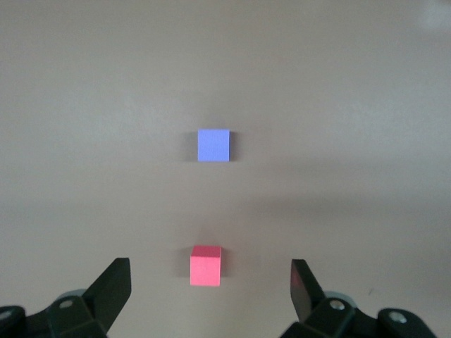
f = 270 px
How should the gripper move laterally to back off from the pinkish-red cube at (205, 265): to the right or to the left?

Right.

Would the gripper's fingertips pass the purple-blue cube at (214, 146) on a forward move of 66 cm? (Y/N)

Y.

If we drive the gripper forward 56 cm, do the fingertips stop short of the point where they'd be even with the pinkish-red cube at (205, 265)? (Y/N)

N.

